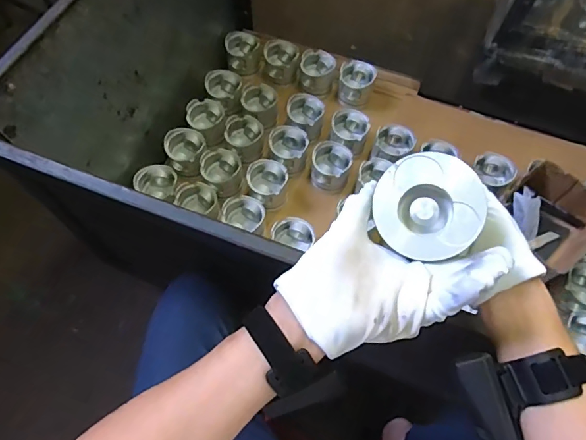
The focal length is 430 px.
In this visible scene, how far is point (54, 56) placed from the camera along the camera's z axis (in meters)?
0.652

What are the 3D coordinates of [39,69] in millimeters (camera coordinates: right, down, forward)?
(-375, -222, 631)

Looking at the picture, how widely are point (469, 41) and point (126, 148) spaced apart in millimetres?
1232

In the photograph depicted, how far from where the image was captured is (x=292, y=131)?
3.389ft

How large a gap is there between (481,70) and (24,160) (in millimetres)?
1242

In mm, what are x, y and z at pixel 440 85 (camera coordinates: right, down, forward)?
(542, -496, 1574)

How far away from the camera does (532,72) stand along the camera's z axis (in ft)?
4.115

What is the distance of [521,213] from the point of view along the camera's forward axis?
2.730 feet

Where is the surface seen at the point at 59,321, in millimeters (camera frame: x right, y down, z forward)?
(-639, 278, 1170)

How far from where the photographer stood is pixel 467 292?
0.999ft

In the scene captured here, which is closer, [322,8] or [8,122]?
[8,122]

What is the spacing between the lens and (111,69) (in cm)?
78.4

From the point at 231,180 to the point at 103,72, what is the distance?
0.343m

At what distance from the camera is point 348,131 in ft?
3.478

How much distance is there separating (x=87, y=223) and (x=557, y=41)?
1.345 m

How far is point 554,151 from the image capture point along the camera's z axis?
106.8 cm

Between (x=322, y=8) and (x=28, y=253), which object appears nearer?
(x=28, y=253)

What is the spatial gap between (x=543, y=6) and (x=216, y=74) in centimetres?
88.7

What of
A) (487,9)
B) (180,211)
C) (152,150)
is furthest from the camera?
(487,9)

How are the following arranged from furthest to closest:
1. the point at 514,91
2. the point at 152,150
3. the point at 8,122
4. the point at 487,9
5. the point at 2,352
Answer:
the point at 487,9, the point at 514,91, the point at 2,352, the point at 152,150, the point at 8,122

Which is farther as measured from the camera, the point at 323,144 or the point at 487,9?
the point at 487,9

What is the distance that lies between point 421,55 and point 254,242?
1.346 metres

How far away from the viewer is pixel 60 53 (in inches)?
26.00
